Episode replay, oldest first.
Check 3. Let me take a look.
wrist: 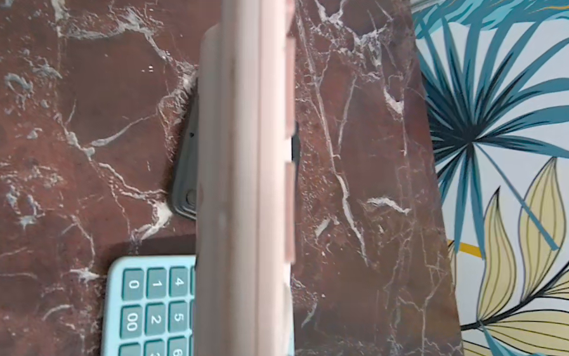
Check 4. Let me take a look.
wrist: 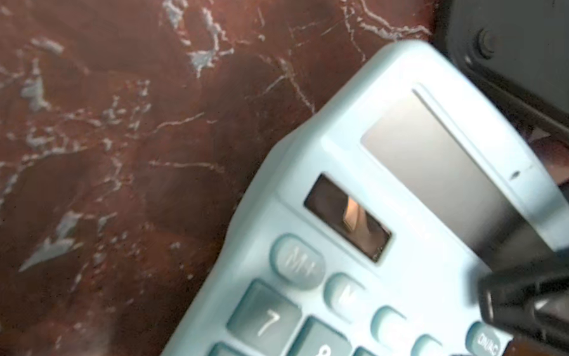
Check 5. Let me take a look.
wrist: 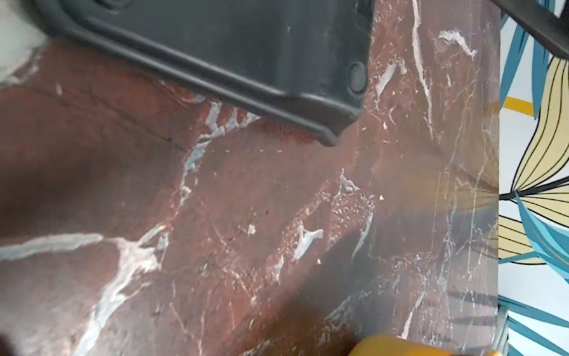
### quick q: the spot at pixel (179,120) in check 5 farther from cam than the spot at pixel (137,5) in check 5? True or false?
true

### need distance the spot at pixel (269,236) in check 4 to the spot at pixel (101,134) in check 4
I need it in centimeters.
Close to 5.0 centimetres.

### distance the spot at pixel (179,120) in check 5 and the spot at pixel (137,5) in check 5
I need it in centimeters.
Estimated: 4.0 centimetres.

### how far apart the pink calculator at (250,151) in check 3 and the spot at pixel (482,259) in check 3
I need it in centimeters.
I'd say 81.9 centimetres.

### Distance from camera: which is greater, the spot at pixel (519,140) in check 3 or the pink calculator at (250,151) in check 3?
I think the spot at pixel (519,140) in check 3.

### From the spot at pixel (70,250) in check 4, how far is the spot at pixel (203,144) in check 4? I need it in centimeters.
It's about 4.4 centimetres.

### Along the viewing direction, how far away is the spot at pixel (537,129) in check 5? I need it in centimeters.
Its depth is about 60.7 centimetres.

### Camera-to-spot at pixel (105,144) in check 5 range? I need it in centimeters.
The camera is 10.7 centimetres from the spot at pixel (105,144) in check 5.

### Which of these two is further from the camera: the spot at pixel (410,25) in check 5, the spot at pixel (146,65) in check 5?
It's the spot at pixel (410,25) in check 5.

